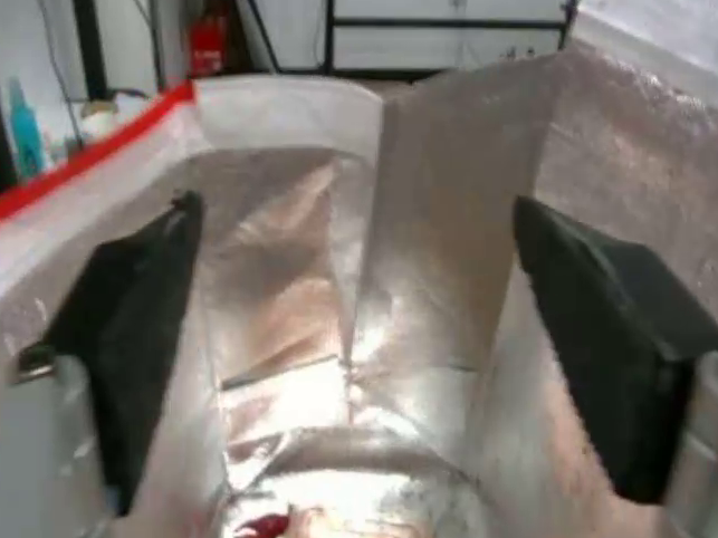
the point at <649, 200> distance from viewpoint	28.8 cm
depth order the point at <380, 61> vs the point at <461, 121> - farther	the point at <380, 61>
viewer distance to the point at <181, 157>	24.9 cm
estimated depth of the point at <238, 122>	25.7 cm
more distant: the point at <449, 301> or the point at <639, 128>	the point at <449, 301>
